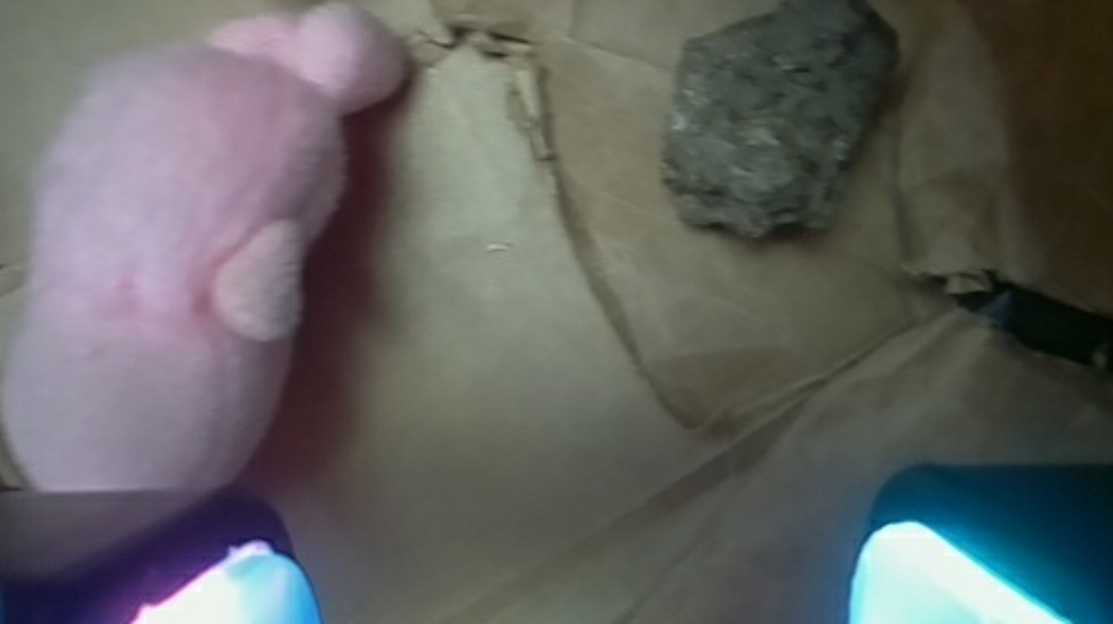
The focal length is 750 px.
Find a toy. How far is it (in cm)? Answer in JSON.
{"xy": [188, 177], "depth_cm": 9.0}
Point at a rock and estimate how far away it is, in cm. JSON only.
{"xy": [777, 91], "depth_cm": 10.9}
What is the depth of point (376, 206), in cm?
13.0
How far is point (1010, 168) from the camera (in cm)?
12.0
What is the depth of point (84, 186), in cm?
9.0
